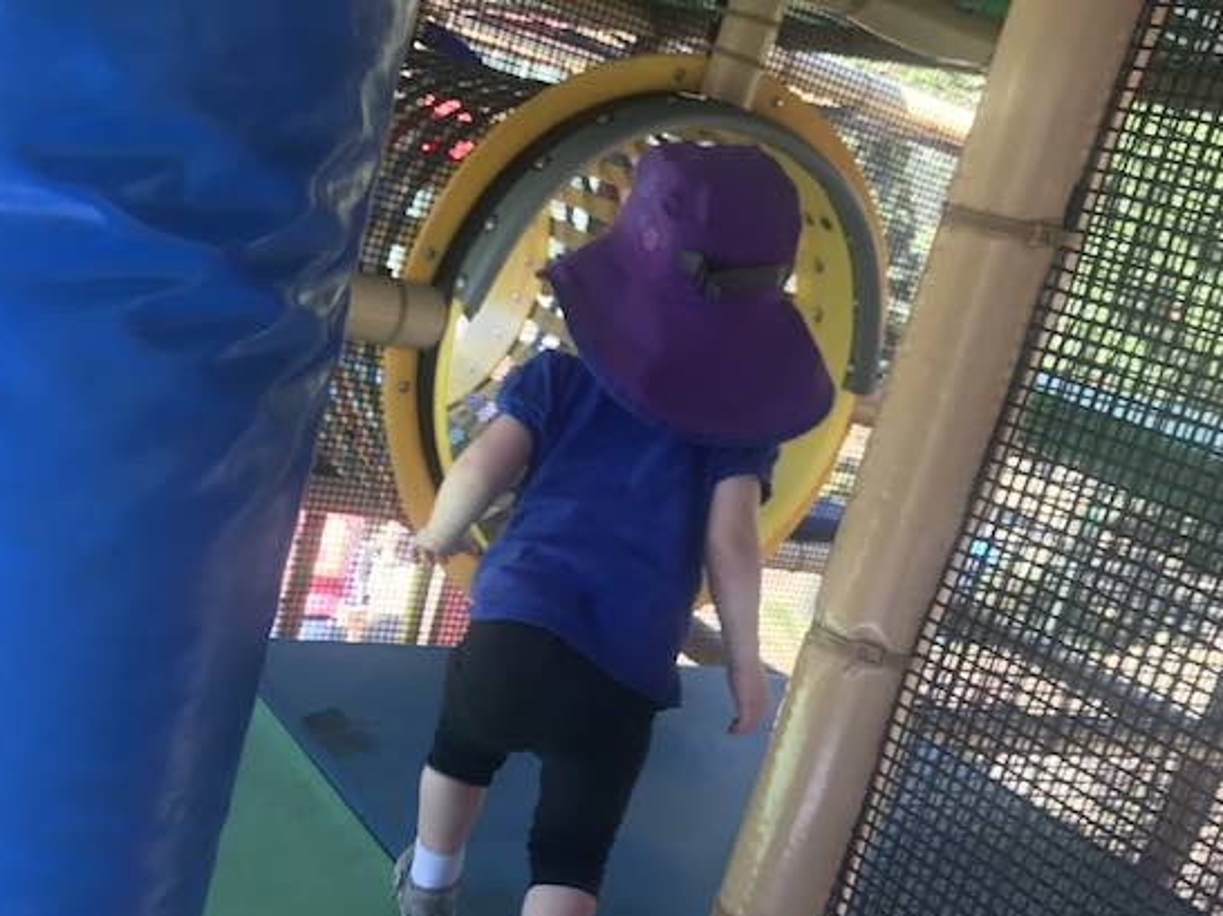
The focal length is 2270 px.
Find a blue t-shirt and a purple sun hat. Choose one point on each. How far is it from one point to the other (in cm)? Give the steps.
Blue t-shirt: pixel (605, 527), depth ≈ 202.5 cm
Purple sun hat: pixel (699, 301), depth ≈ 201.8 cm
Offset in the image plane ≈ 21.8 cm
Depth offset = 202.5 − 201.8 = 0.7 cm
Total distance = √(offset in the image plane² + depth offset²) = √(21.8² + 0.7²) = 21.8 cm
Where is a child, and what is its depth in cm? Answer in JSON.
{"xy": [612, 547], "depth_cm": 202.4}
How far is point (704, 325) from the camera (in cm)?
201.8
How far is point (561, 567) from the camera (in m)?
2.023
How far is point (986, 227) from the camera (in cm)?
170.0
